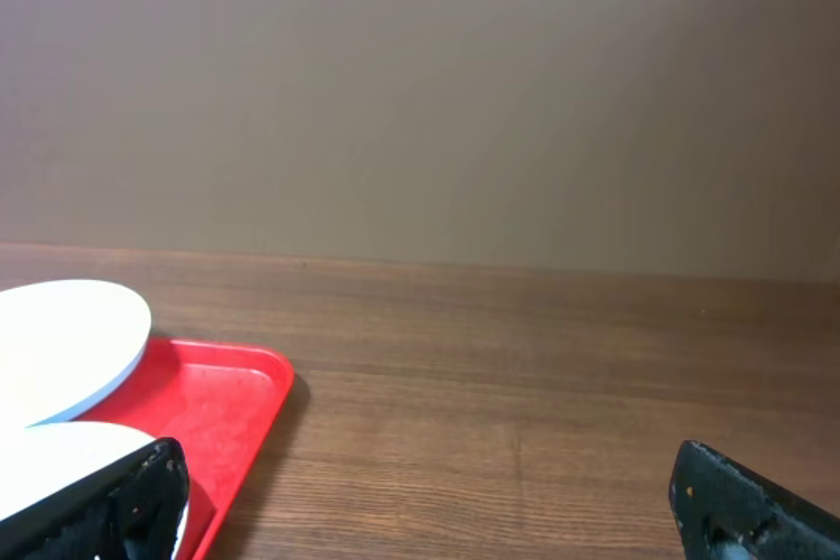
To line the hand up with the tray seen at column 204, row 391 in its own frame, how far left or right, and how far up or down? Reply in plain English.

It's 17.6 centimetres to the left and 17.0 centimetres down in the gripper's frame.

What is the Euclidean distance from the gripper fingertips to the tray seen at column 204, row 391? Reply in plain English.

I'd put it at 34.6 centimetres.

